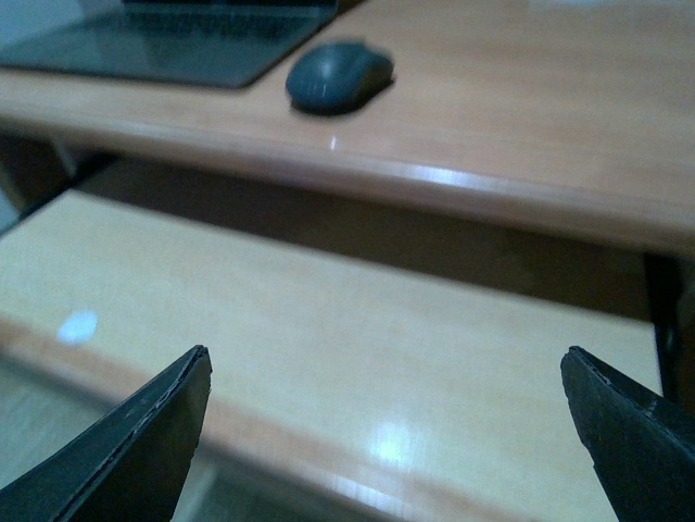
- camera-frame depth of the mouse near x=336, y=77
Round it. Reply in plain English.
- Relative to the camera, the mouse near x=336, y=77 sits at a depth of 12 in.
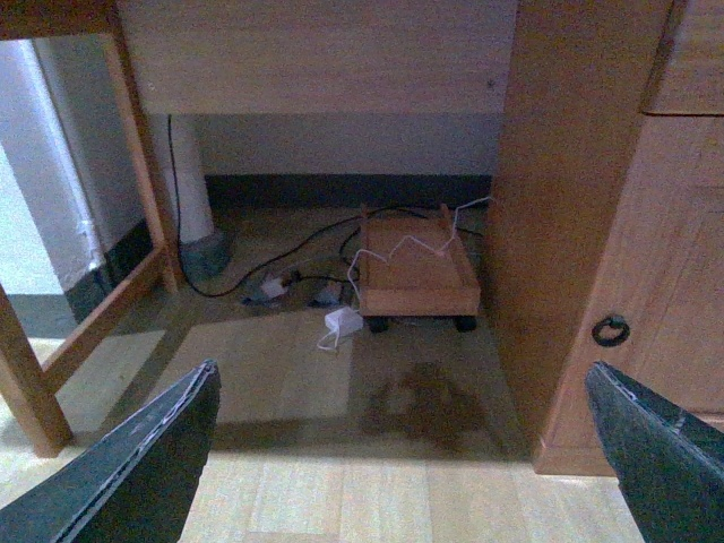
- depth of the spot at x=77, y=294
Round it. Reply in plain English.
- Relative to the camera, the spot at x=77, y=294 sits at a depth of 38 in.
